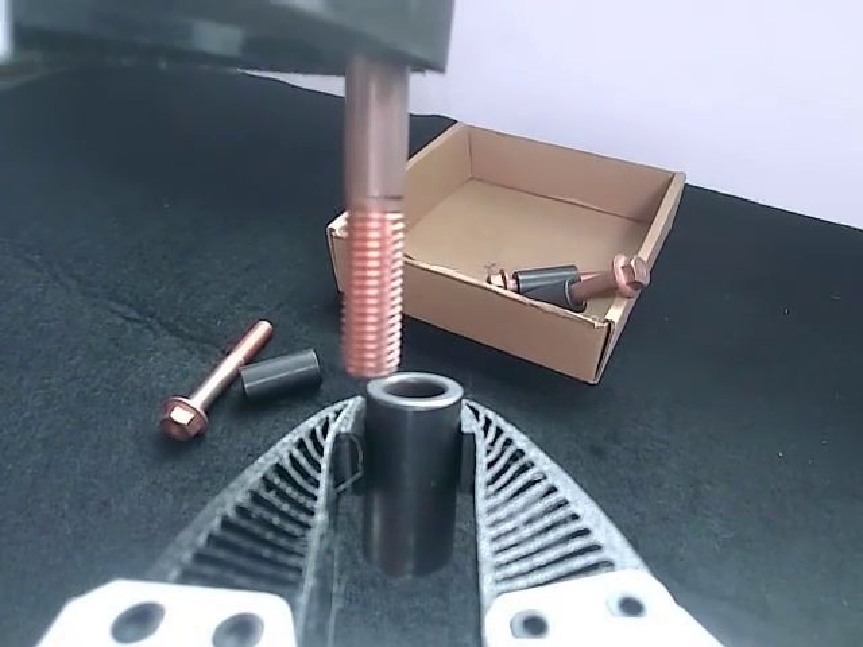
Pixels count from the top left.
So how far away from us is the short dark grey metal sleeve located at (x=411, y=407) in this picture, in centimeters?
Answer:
~11.0 cm.
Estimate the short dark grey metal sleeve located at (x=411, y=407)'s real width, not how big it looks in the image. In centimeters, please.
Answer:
~1.8 cm.
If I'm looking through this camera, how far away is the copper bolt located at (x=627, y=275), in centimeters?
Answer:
~26.8 cm.
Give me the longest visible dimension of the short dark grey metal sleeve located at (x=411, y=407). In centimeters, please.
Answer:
~3.9 cm.
